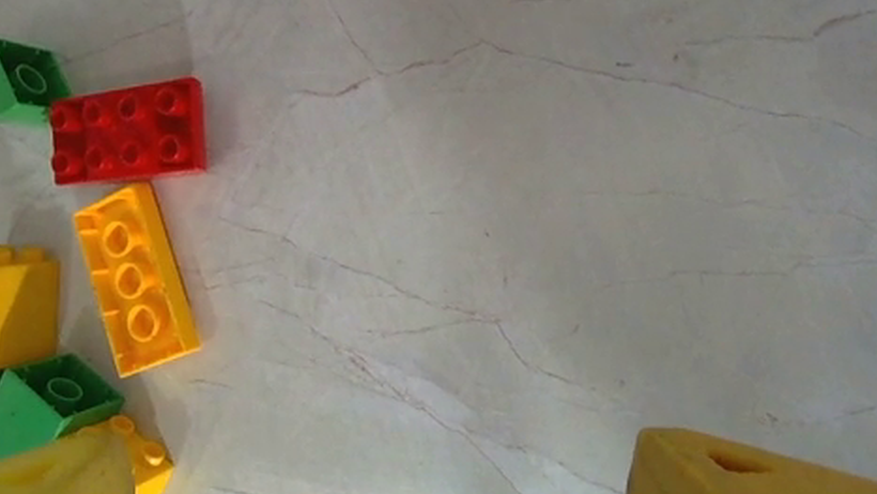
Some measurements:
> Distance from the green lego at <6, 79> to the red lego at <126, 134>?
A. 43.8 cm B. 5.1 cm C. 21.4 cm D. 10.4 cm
B. 5.1 cm
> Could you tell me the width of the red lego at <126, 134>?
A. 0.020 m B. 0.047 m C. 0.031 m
C. 0.031 m
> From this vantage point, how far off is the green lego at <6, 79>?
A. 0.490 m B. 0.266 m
B. 0.266 m
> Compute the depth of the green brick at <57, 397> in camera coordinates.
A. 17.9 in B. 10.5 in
B. 10.5 in
